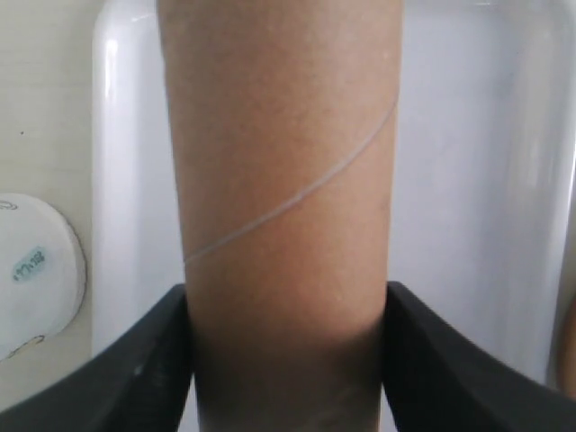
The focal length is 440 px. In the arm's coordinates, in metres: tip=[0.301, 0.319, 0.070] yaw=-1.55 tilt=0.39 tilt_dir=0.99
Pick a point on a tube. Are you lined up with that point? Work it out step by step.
Tube: at (283, 180)
Going straight down, the gripper lands at: (284, 316)
Error right in the image ≈ 0.010 m
Error up in the image ≈ 0.040 m
Image right, in the arm's axes = (cos(yaw), sin(yaw)) = (cos(-1.55), sin(-1.55)) = (0.021, -1.000)
Image up, in the arm's axes = (-sin(yaw), cos(yaw)) = (1.000, 0.021)
Move = error right · image right + error up · image up = 0.010 · (0.021, -1.000) + 0.040 · (1.000, 0.021) = (0.040, -0.009) m
Target = tip + move = (0.301, 0.319) + (0.040, -0.009) = (0.341, 0.310) m
Distance to move = √(0.040² + (-0.009)²) = 0.041 m
Lined up (within 0.02 m)? 0.041 ≥ 0.02, so no
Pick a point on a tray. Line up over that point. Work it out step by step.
Tray: at (459, 180)
Going straight down, the gripper lands at: (284, 316)
Error right in the image ≈ 0.046 m
Error up in the image ≈ 0.033 m
Image right, in the arm's axes = (cos(yaw), sin(yaw)) = (cos(-1.55), sin(-1.55)) = (0.021, -1.000)
Image up, in the arm's axes = (-sin(yaw), cos(yaw)) = (1.000, 0.021)
Move = error right · image right + error up · image up = 0.046 · (0.021, -1.000) + 0.033 · (1.000, 0.021) = (0.034, -0.045) m
Target = tip + move = (0.301, 0.319) + (0.034, -0.045) = (0.335, 0.274) m
Distance to move = √(0.034² + (-0.045)²) = 0.056 m
Lined up before the move (within 0.02 m)? 0.056 ≥ 0.02, so no
